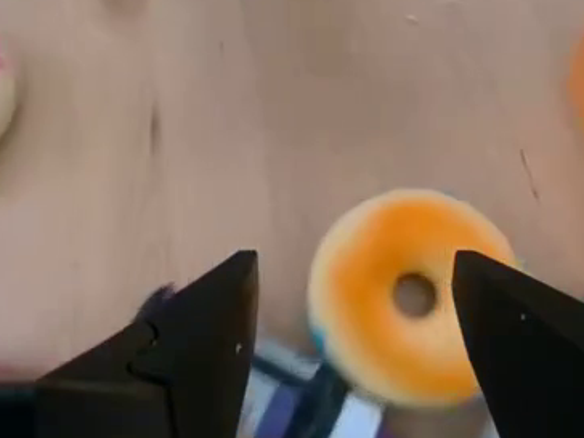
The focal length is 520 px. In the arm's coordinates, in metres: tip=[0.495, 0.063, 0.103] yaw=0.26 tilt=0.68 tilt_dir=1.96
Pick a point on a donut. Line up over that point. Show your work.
Donut: pixel (392, 243)
Spot straight below the gripper: (366, 306)
Error right in the picture ≈ 0.010 m
Error up in the picture ≈ 0.023 m
Picture right, in the arm's axes = (cos(yaw), sin(yaw)) = (cos(0.26), sin(0.26)) = (0.966, 0.257)
Picture up, in the arm's axes = (-sin(yaw), cos(yaw)) = (-0.257, 0.966)
Move = error right × picture right + error up × picture up = 0.010 × (0.966, 0.257) + 0.023 × (-0.257, 0.966) = (0.004, 0.025) m
New position = tip + move = (0.495, 0.063) + (0.004, 0.025) = (0.499, 0.088) m
Distance to move = √(0.004² + 0.025²) = 0.025 m
Lined up before moving (within 0.02 m)? 0.025 ≥ 0.02, so no
